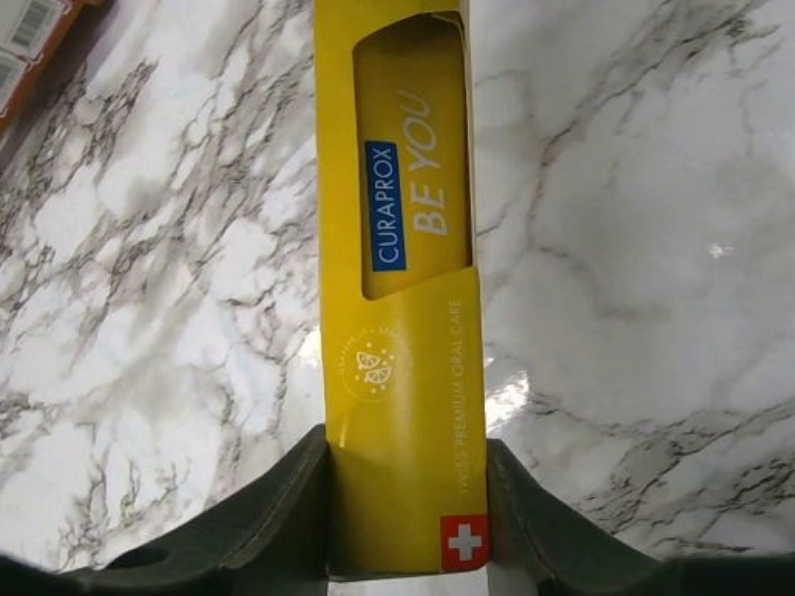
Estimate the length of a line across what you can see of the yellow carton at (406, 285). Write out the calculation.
Actual size ≈ 3.3 cm
Edge pixels: (321, 289), (477, 283)
Apparent size = √((477 - 321)² + (289 - 283)²) = 156 px
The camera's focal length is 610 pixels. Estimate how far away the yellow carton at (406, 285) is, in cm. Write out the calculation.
Distance = focal length · actual size / apparent size = 610 · 3.3 / 156 = 12.9 cm
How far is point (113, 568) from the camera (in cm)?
7.3
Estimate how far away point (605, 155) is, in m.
0.209
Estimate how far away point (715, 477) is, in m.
0.195
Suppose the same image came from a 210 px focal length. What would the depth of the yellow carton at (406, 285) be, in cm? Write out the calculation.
Distance = focal length · actual size / apparent size = 210 · 3.3 / 156 = 4.4 cm
